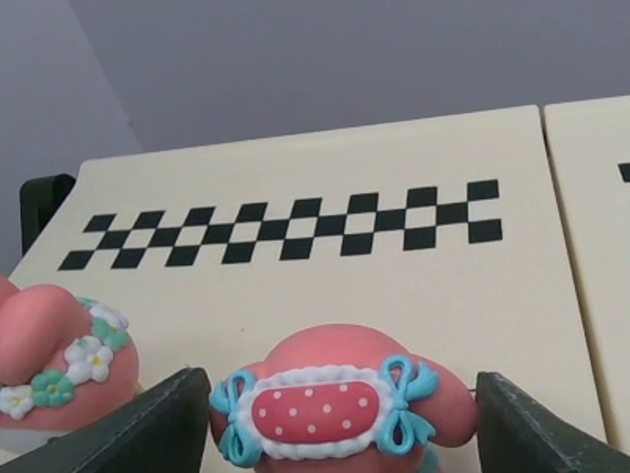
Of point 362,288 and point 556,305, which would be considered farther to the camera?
point 362,288

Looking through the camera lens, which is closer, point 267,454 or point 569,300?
point 267,454

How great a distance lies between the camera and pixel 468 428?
121 mm

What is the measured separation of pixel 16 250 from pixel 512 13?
0.327 m

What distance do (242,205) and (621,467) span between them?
0.211m

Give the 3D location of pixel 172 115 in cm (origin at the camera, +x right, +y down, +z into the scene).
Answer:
(-10.4, -8.8, 46.9)

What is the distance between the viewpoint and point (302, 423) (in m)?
0.111

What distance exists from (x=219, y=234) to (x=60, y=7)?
248 millimetres

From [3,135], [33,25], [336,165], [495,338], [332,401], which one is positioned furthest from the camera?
[33,25]

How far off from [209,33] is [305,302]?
0.874 ft

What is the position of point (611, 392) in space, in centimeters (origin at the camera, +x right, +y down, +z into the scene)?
(8.1, 4.2, 15.8)

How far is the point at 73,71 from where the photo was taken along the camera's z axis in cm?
42.7

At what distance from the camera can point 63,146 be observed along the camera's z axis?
412mm

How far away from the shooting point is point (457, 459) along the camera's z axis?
0.154 m

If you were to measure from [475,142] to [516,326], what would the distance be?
0.107 metres

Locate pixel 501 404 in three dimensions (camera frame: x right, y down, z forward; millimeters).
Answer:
(36, 33, 115)

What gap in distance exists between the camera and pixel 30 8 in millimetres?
397

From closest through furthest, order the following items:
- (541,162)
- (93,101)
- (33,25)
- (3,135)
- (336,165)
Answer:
(541,162)
(336,165)
(3,135)
(33,25)
(93,101)

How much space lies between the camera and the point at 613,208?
8.42 inches

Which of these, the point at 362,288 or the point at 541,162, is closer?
the point at 362,288

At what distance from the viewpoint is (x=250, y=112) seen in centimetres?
45.4

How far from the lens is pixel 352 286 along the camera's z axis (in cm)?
21.8
